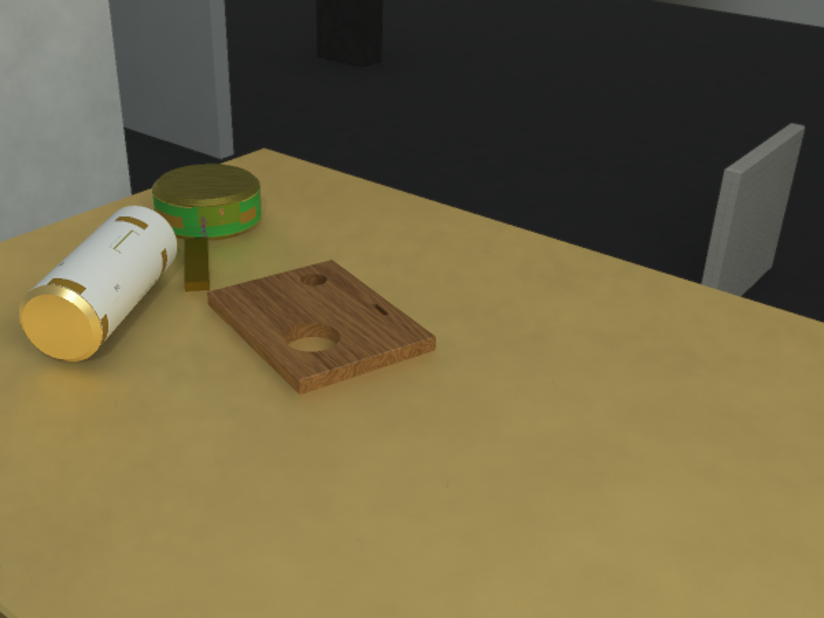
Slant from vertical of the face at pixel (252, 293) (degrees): 90°
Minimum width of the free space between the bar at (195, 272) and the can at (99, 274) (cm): 1 cm
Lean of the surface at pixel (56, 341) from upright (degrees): 0°
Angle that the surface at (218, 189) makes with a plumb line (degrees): 90°
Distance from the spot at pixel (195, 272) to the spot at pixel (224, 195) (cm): 8 cm
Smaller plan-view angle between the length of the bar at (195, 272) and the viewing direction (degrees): 12°
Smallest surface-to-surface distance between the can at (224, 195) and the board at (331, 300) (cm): 9 cm
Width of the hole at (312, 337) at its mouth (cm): 4 cm
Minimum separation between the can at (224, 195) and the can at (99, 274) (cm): 5 cm
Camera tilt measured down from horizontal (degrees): 29°
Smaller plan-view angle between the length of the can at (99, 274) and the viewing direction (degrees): 8°
